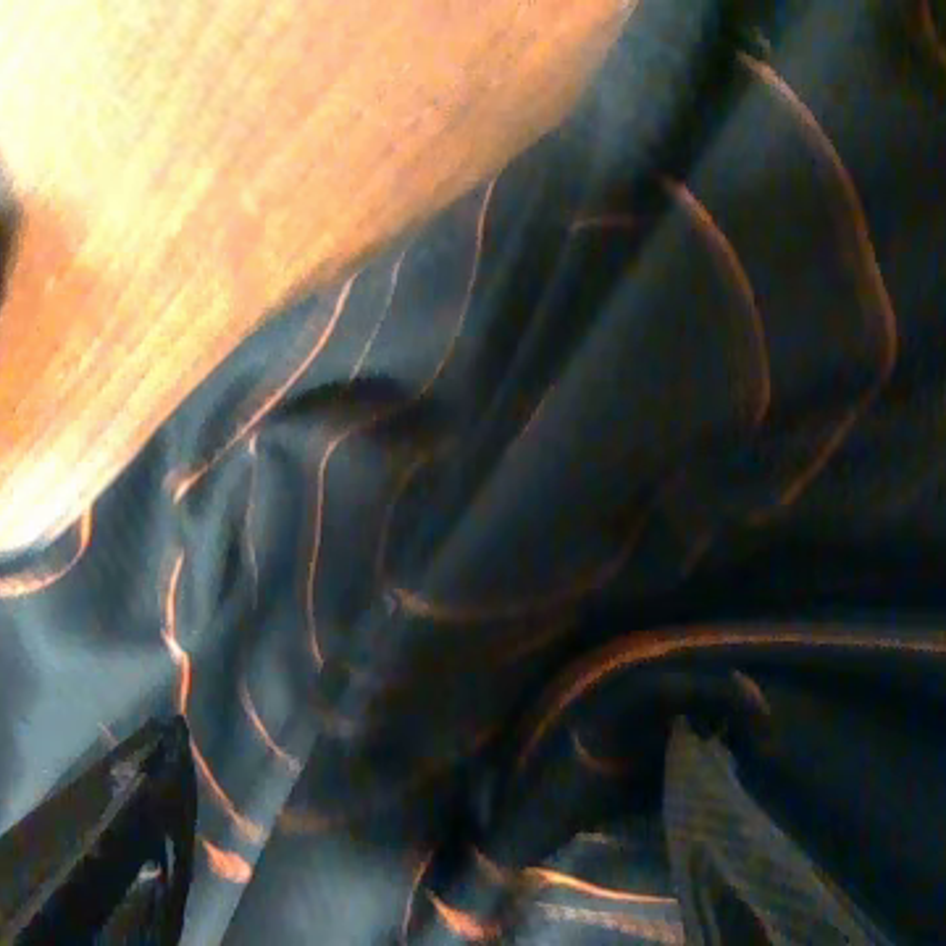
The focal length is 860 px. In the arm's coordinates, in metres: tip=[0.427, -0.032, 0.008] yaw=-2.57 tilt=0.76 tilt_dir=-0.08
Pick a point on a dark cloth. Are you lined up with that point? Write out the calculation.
Dark cloth: pixel (758, 445)
Going straight down, the gripper lands at: (516, 739)
Error right in the picture ~ 0.028 m
Error up in the picture ~ 0.038 m
Picture right, in the arm's axes = (cos(yaw), sin(yaw)) = (cos(-2.57), sin(-2.57)) = (-0.841, -0.541)
Picture up, in the arm's axes = (-sin(yaw), cos(yaw)) = (0.541, -0.841)
Move = error right * picture right + error up * picture up = 0.028 * (-0.841, -0.541) + 0.038 * (0.541, -0.841) = (-0.003, -0.047) m
Target = tip + move = (0.427, -0.032) + (-0.003, -0.047) = (0.424, -0.079) m
Distance to move = sqrt((-0.003)**2 + (-0.047)**2) = 0.047 m
Lined up (within 0.02 m)? 0.047 >= 0.02, so no
